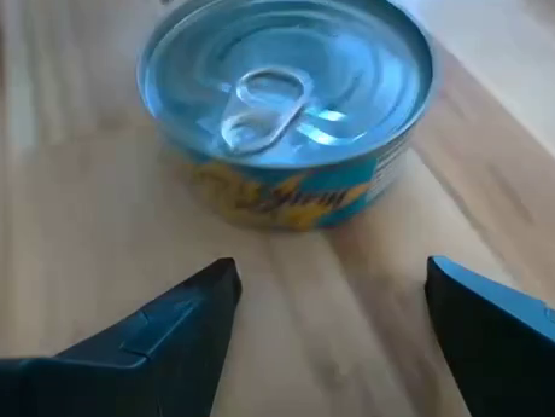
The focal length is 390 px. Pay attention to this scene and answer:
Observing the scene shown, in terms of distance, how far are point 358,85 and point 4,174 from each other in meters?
0.11

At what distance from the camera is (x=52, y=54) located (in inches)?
5.98

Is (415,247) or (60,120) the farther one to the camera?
(60,120)

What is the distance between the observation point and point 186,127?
0.321 ft

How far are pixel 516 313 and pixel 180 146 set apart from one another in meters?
0.08

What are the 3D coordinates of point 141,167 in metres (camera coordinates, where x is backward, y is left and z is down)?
(-0.123, 0.042, -0.013)

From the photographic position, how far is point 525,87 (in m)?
0.14

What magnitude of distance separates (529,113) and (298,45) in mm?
83

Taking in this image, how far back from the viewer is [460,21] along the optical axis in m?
0.15

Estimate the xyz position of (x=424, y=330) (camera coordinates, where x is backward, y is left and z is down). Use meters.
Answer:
(-0.095, -0.036, 0.030)

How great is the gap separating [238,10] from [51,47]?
86 mm

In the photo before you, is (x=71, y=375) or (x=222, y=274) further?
(x=222, y=274)

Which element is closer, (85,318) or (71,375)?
(71,375)

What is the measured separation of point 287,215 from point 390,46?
55 mm

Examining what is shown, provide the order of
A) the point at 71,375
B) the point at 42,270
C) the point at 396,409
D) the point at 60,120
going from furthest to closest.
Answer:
the point at 60,120 > the point at 42,270 > the point at 396,409 > the point at 71,375

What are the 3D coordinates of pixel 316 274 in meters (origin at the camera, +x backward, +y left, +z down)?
(-0.104, -0.011, 0.018)

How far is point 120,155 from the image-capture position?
12.6 centimetres

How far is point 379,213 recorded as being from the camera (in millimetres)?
112

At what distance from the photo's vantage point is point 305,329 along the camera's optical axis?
9.7 cm

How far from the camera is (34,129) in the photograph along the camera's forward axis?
0.13 meters

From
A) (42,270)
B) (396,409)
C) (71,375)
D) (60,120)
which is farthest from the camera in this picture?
(60,120)

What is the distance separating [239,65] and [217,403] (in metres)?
0.09

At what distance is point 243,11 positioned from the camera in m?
0.11
